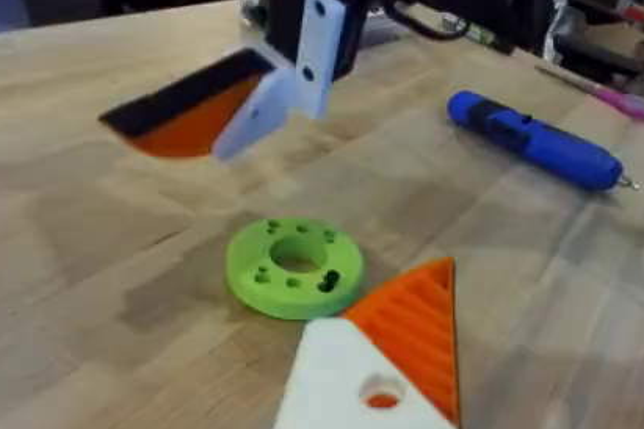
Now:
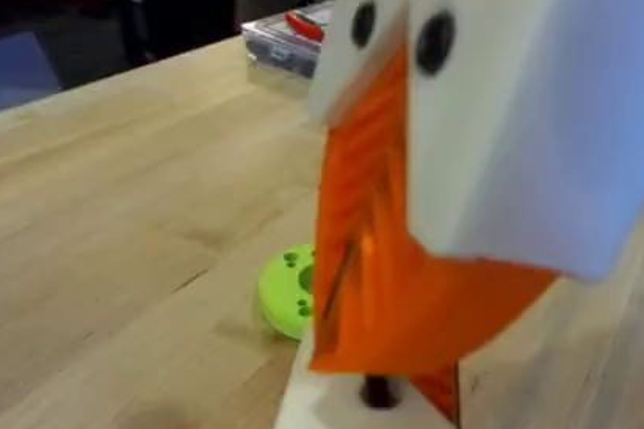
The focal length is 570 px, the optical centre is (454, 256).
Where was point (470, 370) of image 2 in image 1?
hidden
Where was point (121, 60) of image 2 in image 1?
[97, 8]
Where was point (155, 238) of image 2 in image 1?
[129, 191]
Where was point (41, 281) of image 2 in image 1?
[1, 218]
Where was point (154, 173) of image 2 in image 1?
hidden
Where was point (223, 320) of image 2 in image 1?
[194, 283]
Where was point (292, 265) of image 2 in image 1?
[272, 236]
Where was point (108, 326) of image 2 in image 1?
[71, 274]
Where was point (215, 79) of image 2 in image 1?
[206, 38]
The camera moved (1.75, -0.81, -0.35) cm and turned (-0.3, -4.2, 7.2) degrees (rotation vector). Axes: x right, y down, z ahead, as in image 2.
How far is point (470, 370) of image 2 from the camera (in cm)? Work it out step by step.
In image 1: hidden, so can't triangulate
Depth by eye: about 37.2 cm
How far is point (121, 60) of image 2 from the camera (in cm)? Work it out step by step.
In image 1: (97, 8)
Lens distortion: small
With the camera's turn undone = (97, 8) rotated by (0.3, 4.2, -7.2) degrees = (125, 58)
Shift in x = 125 - 121 = 4 px, too small to triangulate
Depth by eye: about 276.7 cm
